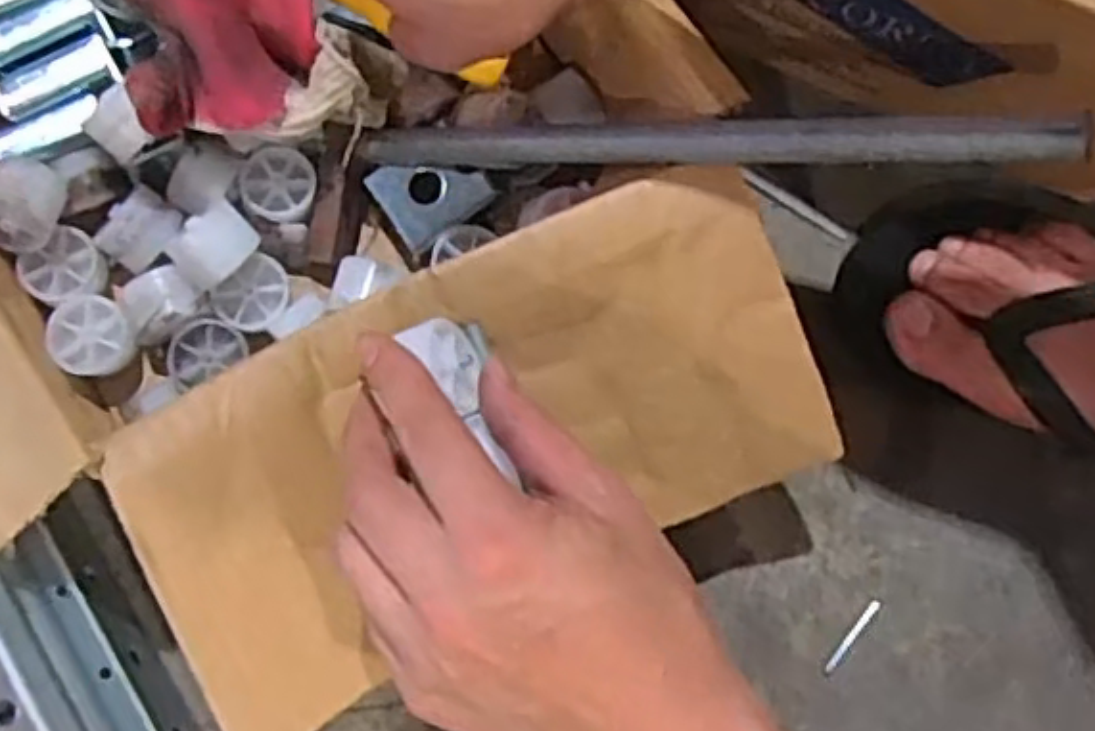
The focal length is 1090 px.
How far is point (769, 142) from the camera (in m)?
0.409
